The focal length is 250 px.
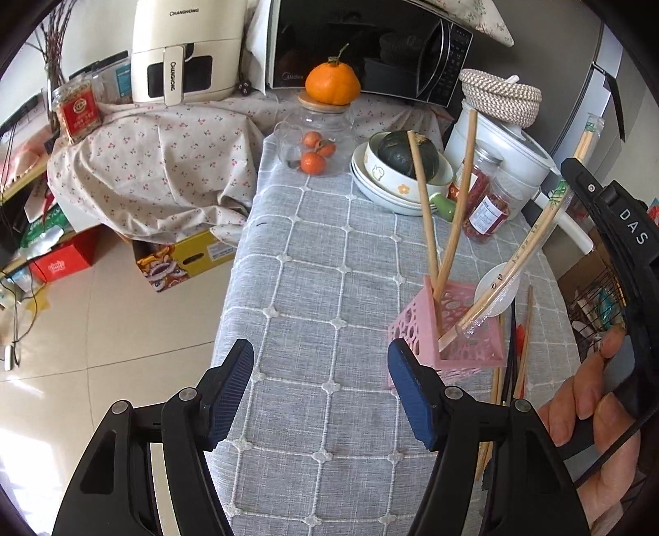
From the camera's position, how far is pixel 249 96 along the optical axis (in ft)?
1.354

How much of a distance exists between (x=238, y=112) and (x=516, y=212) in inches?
24.27

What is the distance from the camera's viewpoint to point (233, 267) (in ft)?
1.047

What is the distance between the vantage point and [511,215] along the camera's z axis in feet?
1.379

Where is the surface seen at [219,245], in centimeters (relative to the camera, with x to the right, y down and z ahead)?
(-25.7, -8.3, 59.2)

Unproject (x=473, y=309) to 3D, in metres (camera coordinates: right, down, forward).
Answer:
(0.127, 0.026, 0.184)

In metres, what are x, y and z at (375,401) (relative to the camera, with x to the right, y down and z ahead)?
(0.053, 0.123, 0.227)

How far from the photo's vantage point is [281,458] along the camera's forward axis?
0.184 metres

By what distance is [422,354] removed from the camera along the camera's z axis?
0.176 metres

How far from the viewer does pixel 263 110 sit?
1.340 feet

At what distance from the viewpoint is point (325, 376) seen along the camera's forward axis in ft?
0.774

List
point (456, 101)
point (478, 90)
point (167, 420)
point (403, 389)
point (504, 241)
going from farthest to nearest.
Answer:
1. point (456, 101)
2. point (504, 241)
3. point (478, 90)
4. point (403, 389)
5. point (167, 420)

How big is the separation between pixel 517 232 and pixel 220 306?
727 millimetres

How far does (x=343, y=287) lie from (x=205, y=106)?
422mm

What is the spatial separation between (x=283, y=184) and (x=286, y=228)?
0.097 metres

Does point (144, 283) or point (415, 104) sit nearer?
point (415, 104)

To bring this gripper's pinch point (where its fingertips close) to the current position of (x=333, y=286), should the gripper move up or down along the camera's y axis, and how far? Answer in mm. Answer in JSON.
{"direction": "up", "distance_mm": 25}

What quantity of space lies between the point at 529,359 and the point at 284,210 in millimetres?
434

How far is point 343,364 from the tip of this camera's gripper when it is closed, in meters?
0.128

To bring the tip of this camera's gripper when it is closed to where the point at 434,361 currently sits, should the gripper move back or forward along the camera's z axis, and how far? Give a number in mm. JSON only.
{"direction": "forward", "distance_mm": 24}

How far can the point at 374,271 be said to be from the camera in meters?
0.314

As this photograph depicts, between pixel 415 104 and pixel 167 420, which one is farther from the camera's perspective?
pixel 415 104

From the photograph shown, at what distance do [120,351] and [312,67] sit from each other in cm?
77.4

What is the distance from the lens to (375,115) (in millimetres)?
516

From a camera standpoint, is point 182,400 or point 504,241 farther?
point 504,241

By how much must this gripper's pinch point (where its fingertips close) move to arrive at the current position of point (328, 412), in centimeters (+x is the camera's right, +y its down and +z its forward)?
(0.6, 9.2, 8.5)

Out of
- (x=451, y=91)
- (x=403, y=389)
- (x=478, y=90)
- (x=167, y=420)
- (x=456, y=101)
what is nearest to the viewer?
(x=167, y=420)
